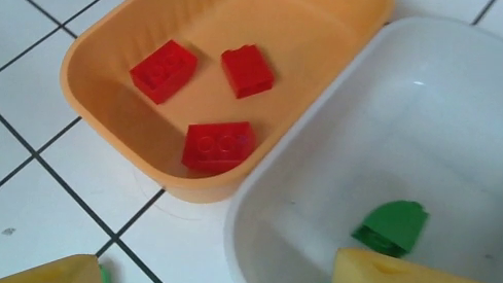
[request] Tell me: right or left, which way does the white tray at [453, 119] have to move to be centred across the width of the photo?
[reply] left
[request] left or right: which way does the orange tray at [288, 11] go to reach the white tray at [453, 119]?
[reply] right
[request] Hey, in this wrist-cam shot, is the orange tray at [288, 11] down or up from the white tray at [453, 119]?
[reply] up
